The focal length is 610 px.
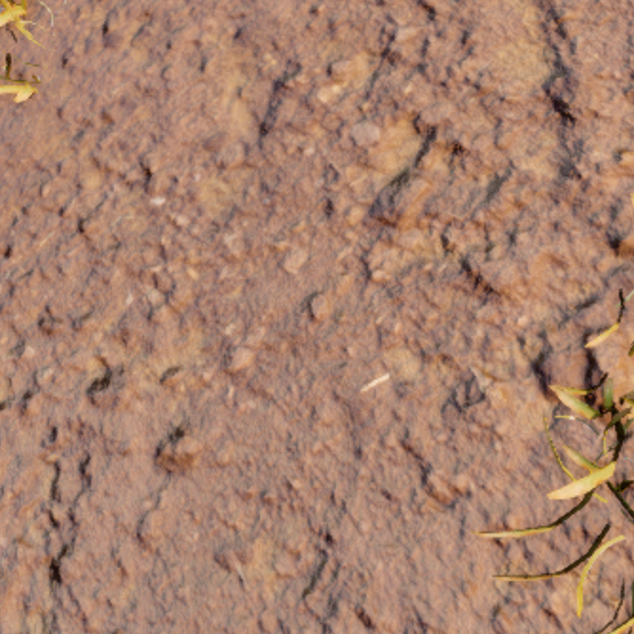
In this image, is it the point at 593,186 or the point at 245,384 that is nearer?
the point at 593,186

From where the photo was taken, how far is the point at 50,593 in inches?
166

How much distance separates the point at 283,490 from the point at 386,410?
0.73 meters

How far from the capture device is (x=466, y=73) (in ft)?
12.6

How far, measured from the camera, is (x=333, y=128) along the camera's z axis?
13.5ft

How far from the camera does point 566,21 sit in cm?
365

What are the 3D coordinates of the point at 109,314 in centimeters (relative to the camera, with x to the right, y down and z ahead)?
(-141, -6, 439)

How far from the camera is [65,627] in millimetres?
4139

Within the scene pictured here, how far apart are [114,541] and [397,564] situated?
1760 millimetres

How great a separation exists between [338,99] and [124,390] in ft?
7.96

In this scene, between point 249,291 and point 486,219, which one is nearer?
point 486,219

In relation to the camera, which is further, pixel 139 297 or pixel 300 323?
pixel 139 297

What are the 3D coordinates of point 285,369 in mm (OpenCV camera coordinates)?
(-175, 287, 3834)

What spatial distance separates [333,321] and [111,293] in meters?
1.67

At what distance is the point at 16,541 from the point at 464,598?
9.37 feet

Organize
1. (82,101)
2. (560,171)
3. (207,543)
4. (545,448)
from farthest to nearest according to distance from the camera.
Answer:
(82,101)
(207,543)
(560,171)
(545,448)

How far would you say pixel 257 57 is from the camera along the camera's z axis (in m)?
4.51

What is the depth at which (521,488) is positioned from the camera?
10.6 feet

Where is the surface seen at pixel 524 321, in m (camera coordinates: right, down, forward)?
(1.17, 0.01, 3.38)

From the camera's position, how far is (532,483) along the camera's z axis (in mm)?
3213

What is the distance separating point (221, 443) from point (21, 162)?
2984 millimetres

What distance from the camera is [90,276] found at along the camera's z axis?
453 cm

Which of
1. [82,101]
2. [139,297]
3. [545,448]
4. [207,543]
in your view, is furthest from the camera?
[82,101]
